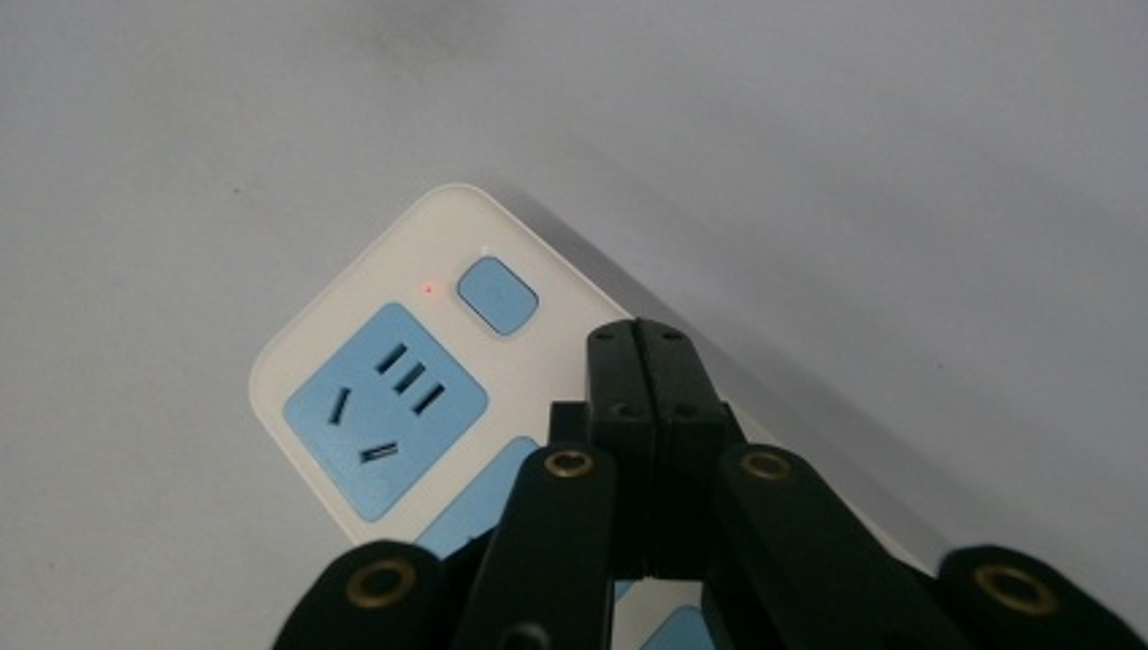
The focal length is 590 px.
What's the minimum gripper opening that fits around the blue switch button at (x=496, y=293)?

1.1 centimeters

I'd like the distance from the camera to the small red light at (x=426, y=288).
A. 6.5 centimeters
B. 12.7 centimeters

B

